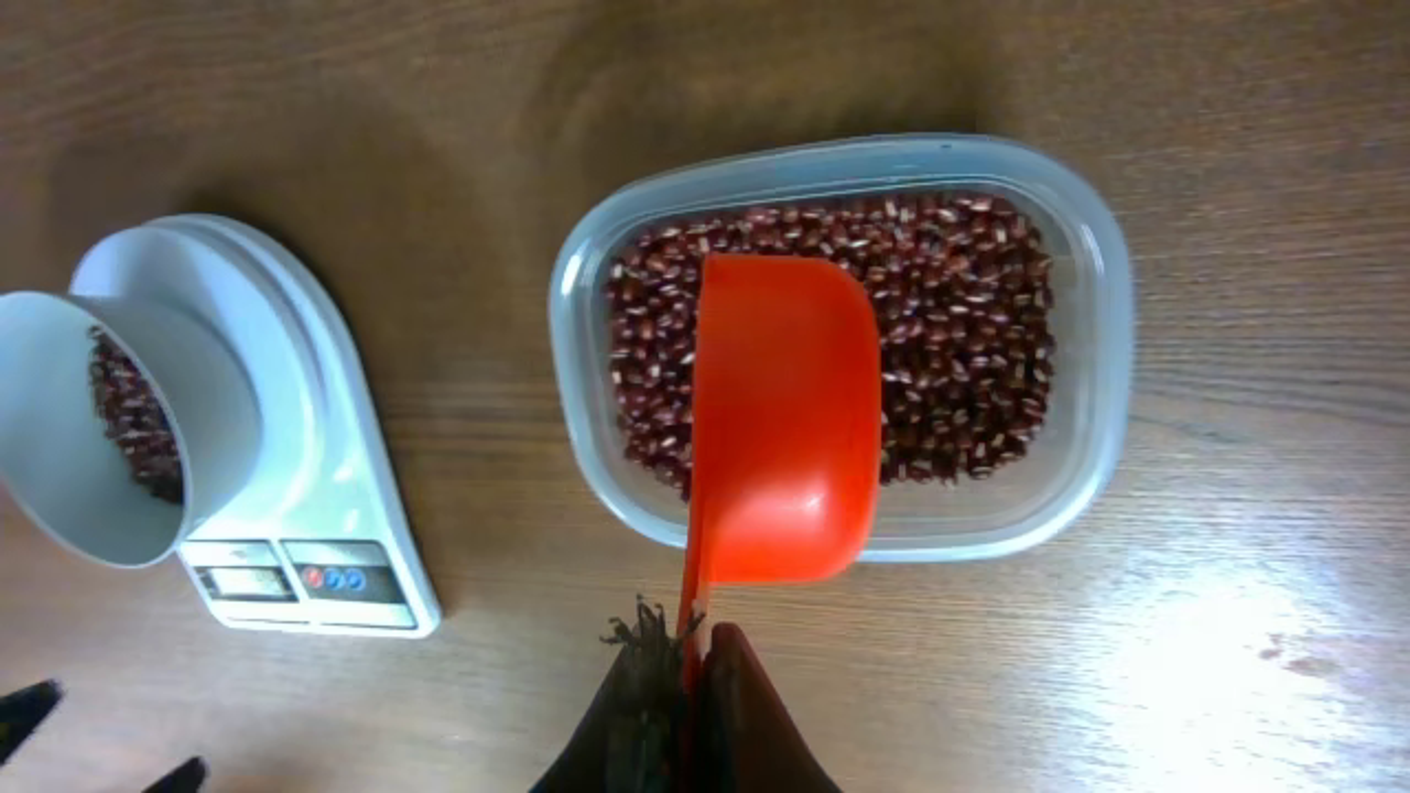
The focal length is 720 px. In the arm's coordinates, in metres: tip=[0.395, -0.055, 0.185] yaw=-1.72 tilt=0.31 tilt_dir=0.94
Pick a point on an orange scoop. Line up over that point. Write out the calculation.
Orange scoop: at (785, 432)
Spot straight below the gripper: (839, 347)
Offset right in the image ≈ 0.009 m (as if seen from straight overhead; perspective puts the point's pixel left of the landing spot)
Offset up in the image ≈ 0.028 m (as if seen from straight overhead; perspective puts the point's pixel below the landing spot)
Image right, in the arm's axes = (cos(yaw), sin(yaw)) = (cos(-1.72), sin(-1.72)) = (-0.149, -0.989)
Image up, in the arm's axes = (-sin(yaw), cos(yaw)) = (0.989, -0.149)
Move = offset right × image right + offset up × image up = 0.009 × (-0.149, -0.989) + 0.028 × (0.989, -0.149) = (0.026, -0.013) m
Goal = tip + move = (0.395, -0.055) + (0.026, -0.013) = (0.421, -0.068) m
Distance to move = √(0.026² + (-0.013)²) = 0.029 m
Already lined up (within 0.02 m)? 0.029 ≥ 0.02, so no
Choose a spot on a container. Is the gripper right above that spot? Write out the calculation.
Container: at (985, 518)
Spot straight below the gripper: (839, 347)
Offset right in the image ≈ 0.051 m
Offset up in the image ≈ -0.033 m
Image right, in the arm's axes = (cos(yaw), sin(yaw)) = (cos(-1.72), sin(-1.72)) = (-0.149, -0.989)
Image up, in the arm's axes = (-sin(yaw), cos(yaw)) = (0.989, -0.149)
Move = offset right × image right + offset up × image up = 0.051 × (-0.149, -0.989) + (-0.033) × (0.989, -0.149) = (-0.040, -0.046) m
Goal = tip + move = (0.395, -0.055) + (-0.040, -0.046) = (0.355, -0.101) m
Distance to move = √((-0.040)² + (-0.046)²) = 0.061 m
Lined up (within 0.02 m)? 0.061 ≥ 0.02, so no
